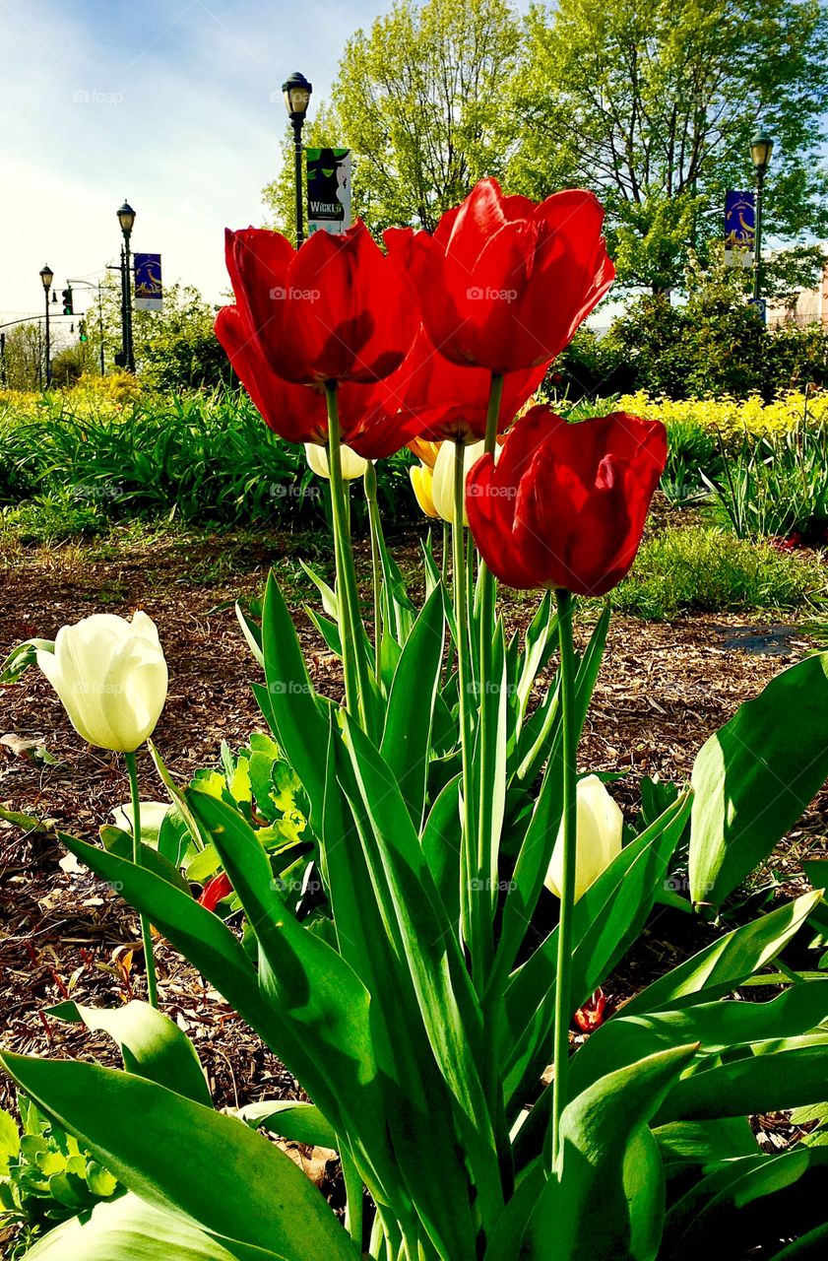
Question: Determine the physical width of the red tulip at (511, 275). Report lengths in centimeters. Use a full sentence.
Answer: The true width of the red tulip at (511, 275) is 8.6 cm.

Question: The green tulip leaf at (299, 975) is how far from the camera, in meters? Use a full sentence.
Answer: Measured from the camera, the green tulip leaf at (299, 975) is 0.599 m away.

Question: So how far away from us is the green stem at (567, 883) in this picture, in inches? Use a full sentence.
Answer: The distance between the lens and the green stem at (567, 883) is 22.1 in.

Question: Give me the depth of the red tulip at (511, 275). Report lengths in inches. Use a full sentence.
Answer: Measured from the camera, the red tulip at (511, 275) is 22.7 in away.

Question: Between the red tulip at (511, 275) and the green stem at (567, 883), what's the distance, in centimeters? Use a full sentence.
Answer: The estimated distance from the green stem at (567, 883) to the red tulip at (511, 275) is 26.6 cm.

